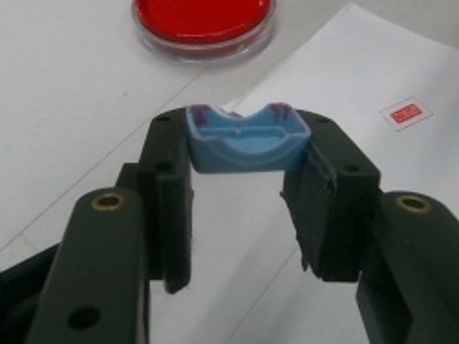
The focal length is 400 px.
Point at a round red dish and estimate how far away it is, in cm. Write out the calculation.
Location: (202, 0)
Edge pixels: (134, 6), (273, 6)
Span in pixels = 273 - 134 = 139 px
Physical span ≈ 7.5 cm
Distance = focal length × physical span / span in pixels = 400 × 7.5 / 139 = 21.6 cm
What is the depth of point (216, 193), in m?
0.169
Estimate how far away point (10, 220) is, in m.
0.167
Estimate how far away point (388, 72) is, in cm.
20.0
